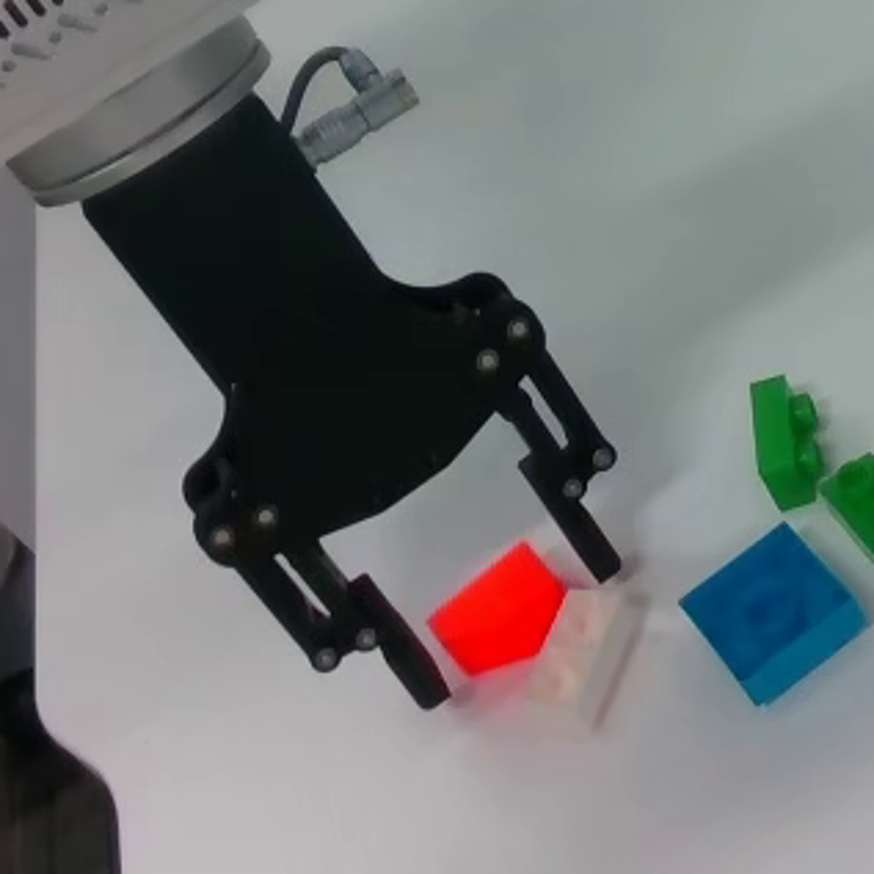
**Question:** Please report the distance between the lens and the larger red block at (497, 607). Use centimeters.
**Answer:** It's roughly 40.9 centimeters from the lens.

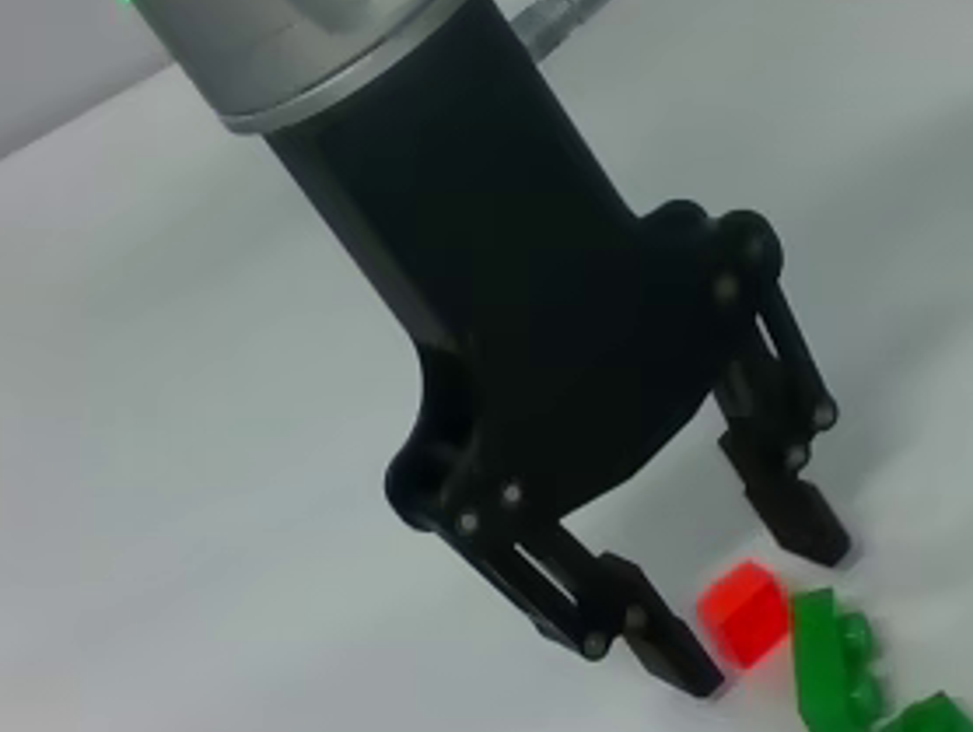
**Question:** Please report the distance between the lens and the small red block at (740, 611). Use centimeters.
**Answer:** It's roughly 43.2 centimeters from the lens.

